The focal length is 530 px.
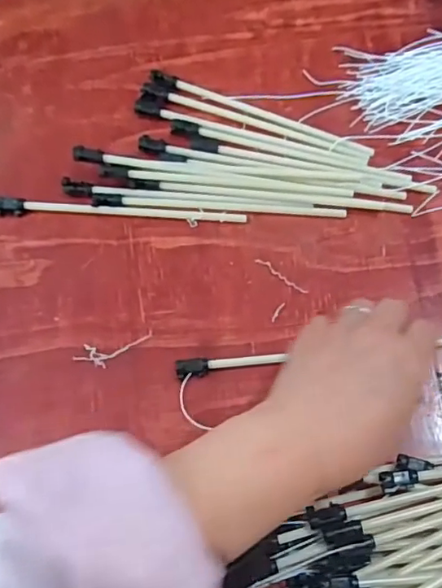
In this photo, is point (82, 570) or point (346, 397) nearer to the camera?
point (82, 570)

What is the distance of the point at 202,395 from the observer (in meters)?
0.379

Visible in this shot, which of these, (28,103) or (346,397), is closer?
(346,397)

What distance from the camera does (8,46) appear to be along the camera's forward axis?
21.68 inches

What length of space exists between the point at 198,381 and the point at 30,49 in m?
0.357

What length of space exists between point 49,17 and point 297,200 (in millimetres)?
305

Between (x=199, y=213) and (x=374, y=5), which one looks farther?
(x=374, y=5)

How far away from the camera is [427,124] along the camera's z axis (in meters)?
0.456

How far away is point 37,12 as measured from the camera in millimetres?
564

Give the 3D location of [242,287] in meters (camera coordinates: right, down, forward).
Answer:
(0.018, -0.002, 0.414)

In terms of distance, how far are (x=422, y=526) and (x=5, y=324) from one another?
33.3cm

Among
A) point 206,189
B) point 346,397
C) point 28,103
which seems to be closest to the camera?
point 346,397

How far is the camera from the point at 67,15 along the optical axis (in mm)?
560

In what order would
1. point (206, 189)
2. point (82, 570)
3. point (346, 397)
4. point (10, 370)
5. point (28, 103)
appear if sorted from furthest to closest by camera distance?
point (28, 103)
point (206, 189)
point (10, 370)
point (346, 397)
point (82, 570)

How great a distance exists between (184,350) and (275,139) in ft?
0.643

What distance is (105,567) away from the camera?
0.193m

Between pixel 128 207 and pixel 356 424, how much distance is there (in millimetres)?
276

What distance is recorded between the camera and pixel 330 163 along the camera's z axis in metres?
0.447

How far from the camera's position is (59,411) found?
39.0 centimetres

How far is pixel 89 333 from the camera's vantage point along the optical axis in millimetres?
412

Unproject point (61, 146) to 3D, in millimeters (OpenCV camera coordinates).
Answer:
(-130, -118, 488)

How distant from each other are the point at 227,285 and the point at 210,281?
0.014m

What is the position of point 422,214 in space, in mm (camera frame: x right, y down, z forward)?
(162, -61, 423)
